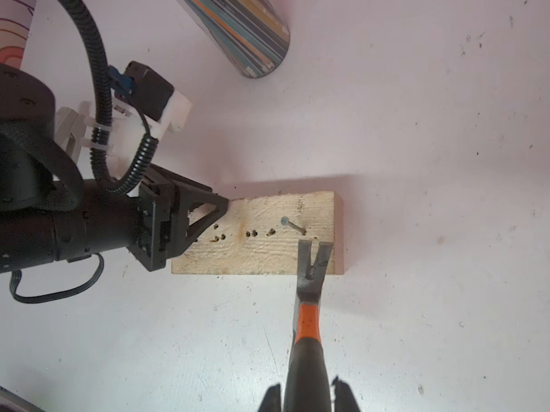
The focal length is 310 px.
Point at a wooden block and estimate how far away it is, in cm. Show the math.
Pixel: (245, 245)
Edges: (257, 198), (257, 274)
Span in pixels = 274 - 198 = 76 px
True span ≈ 7.7 cm
Depth = focal length × true span / span in pixels = 310 × 7.7 / 76 = 31.4 cm
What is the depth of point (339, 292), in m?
0.332
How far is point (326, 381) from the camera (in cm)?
9.9
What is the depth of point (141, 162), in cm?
23.4
